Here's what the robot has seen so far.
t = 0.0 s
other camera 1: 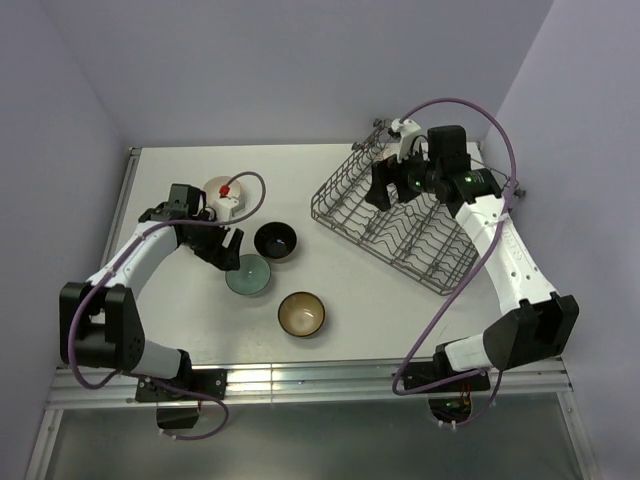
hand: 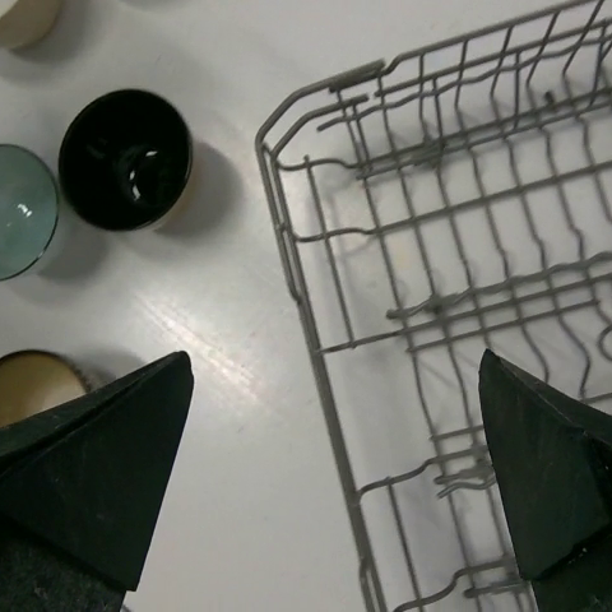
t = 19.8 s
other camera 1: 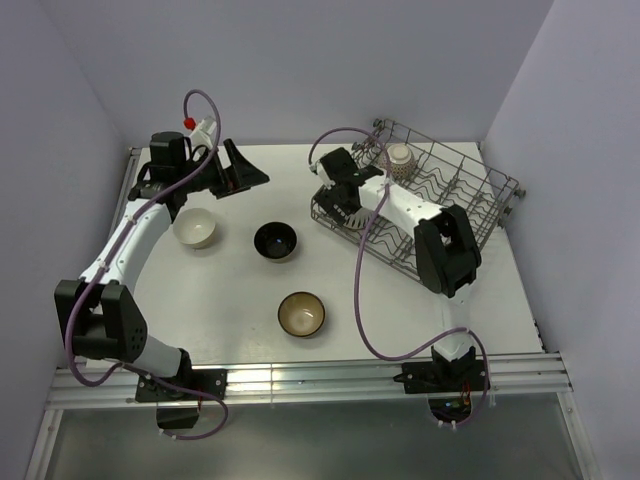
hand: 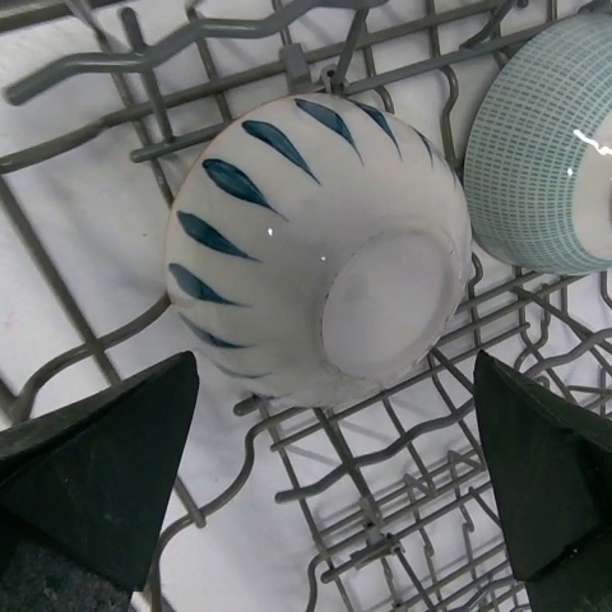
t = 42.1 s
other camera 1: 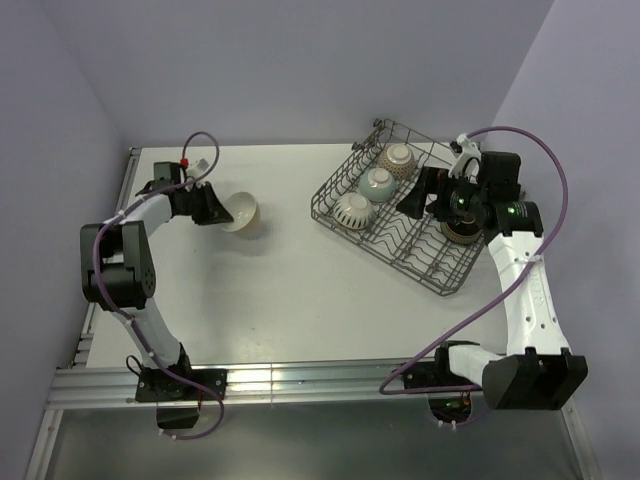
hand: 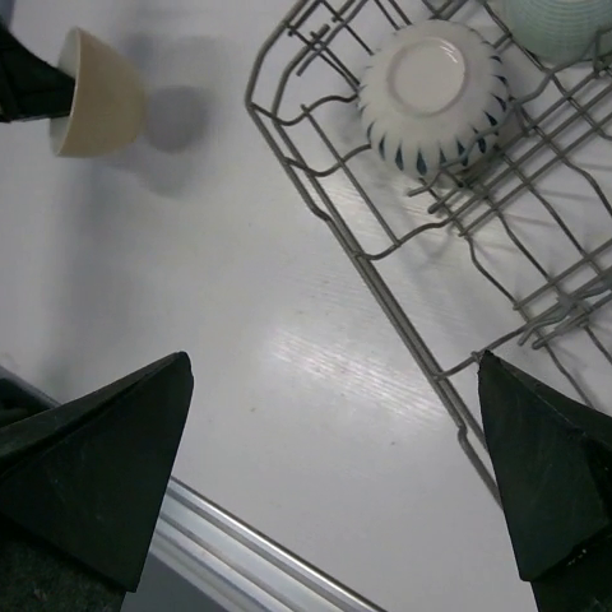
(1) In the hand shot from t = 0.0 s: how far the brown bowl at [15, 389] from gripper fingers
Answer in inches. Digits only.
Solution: 15.0
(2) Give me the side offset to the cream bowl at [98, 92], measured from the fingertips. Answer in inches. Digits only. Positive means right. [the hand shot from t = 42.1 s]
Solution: -8.6
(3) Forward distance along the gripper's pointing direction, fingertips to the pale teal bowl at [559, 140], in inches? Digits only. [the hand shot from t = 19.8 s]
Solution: 3.2
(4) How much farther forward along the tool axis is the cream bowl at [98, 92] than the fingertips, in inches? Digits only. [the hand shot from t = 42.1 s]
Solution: 13.2
